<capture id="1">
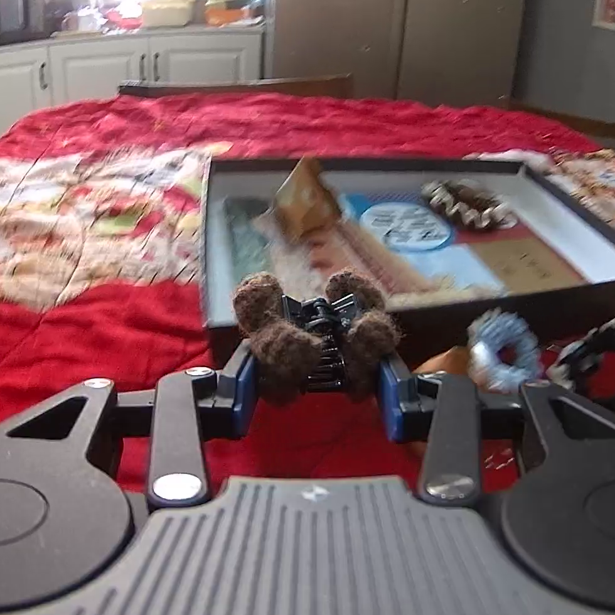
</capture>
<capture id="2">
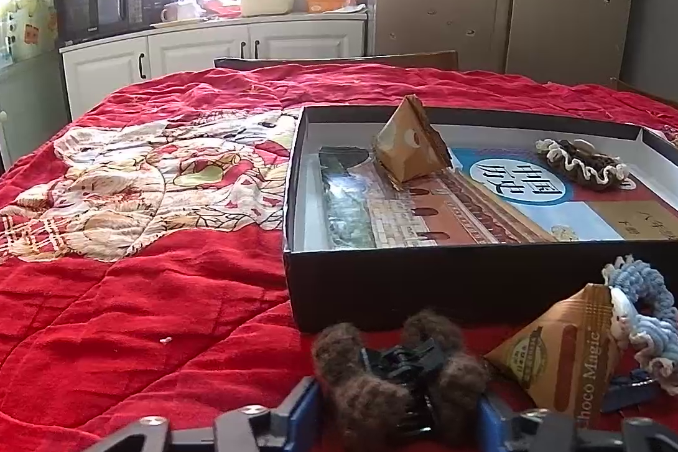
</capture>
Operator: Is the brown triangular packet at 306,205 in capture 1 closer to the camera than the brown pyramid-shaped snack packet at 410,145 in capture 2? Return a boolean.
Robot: false
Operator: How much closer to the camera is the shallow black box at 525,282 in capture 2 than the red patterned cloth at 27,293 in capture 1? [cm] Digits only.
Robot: 7.9
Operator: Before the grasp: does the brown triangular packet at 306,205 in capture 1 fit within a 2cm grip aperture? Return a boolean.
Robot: false
